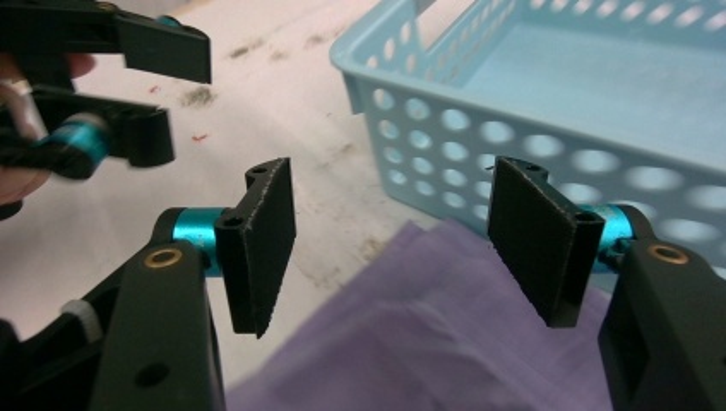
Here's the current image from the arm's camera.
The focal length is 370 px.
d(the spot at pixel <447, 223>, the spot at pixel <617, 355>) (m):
0.115
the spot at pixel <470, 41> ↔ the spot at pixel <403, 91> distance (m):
0.131
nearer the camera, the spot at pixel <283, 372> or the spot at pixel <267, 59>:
spot at pixel <283, 372>
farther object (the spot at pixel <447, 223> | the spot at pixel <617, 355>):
spot at pixel <447, 223>
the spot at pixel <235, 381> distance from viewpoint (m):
0.153
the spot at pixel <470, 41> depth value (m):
0.242
